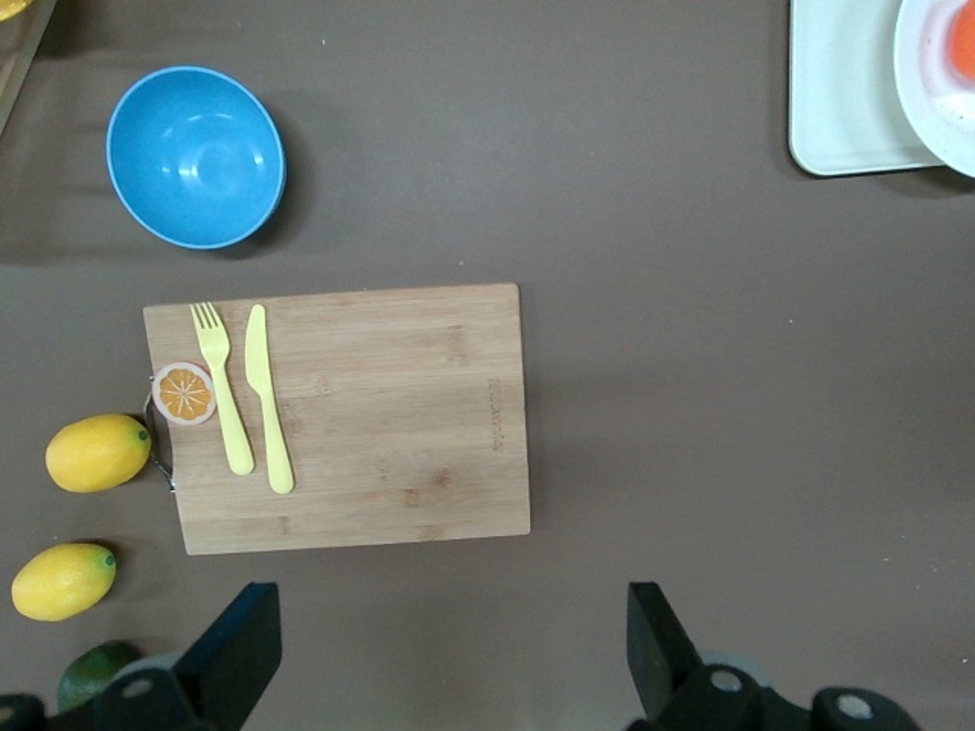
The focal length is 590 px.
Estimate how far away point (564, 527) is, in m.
0.578
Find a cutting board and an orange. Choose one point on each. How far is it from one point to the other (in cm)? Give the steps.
Cutting board: at (401, 381), depth ≈ 53.3 cm
Orange: at (185, 399), depth ≈ 52.7 cm
Offset across the image ≈ 19.4 cm
Depth offset = 53.3 − 52.7 = 0.6 cm
Straight-line distance = √(offset across the image² + depth offset²) = √(19.4² + 0.6²) = 19.4 cm
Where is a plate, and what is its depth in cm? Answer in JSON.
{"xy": [936, 95], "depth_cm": 50.8}
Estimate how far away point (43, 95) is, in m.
0.494
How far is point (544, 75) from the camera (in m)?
0.499
